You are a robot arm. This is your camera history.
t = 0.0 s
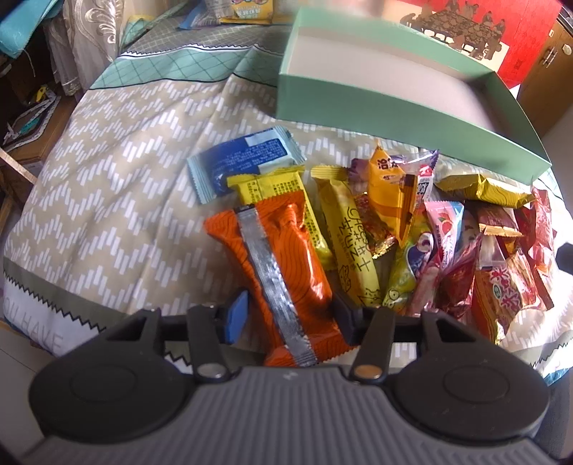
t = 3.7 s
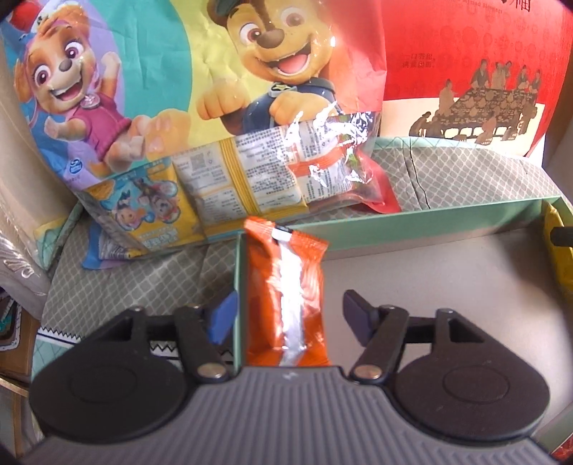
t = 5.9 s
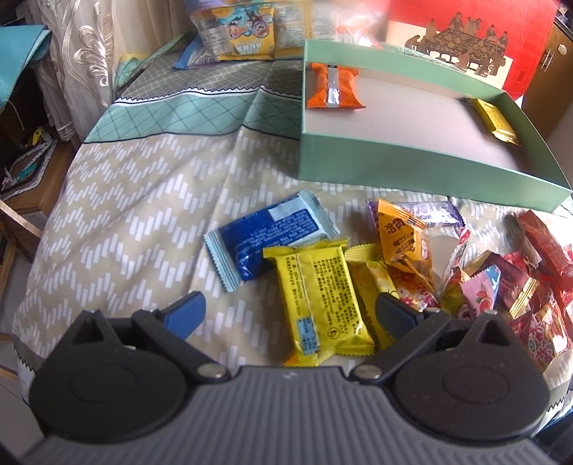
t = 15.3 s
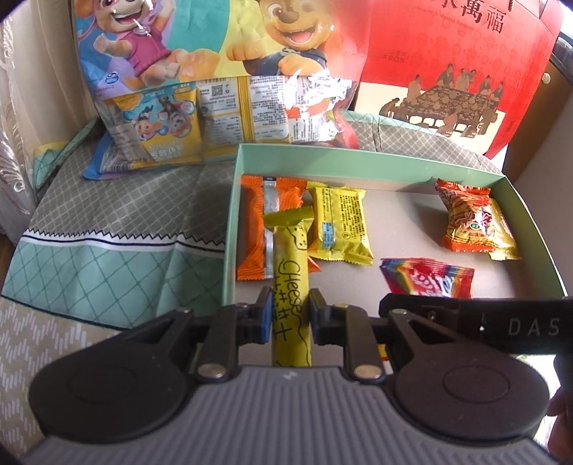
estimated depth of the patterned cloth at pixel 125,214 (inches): 9.9
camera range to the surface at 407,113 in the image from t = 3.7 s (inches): 11.4
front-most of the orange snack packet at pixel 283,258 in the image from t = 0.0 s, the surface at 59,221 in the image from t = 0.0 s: orange snack packet at pixel 283,258 in the image from t = 0.0 s
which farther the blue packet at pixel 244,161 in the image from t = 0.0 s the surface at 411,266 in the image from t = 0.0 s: blue packet at pixel 244,161 in the image from t = 0.0 s
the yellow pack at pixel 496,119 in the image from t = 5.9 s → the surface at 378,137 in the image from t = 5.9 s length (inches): 9.7
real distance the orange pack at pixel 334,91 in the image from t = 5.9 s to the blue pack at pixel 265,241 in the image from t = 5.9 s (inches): 8.5
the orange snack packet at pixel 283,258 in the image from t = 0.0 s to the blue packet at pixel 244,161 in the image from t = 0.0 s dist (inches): 4.5
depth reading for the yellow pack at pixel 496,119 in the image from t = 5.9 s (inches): 12.2
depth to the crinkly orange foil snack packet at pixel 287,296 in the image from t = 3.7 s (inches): 5.6
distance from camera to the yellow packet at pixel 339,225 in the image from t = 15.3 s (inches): 9.8
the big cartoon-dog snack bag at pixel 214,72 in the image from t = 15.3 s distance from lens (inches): 9.2
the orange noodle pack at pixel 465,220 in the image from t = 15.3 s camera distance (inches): 9.7
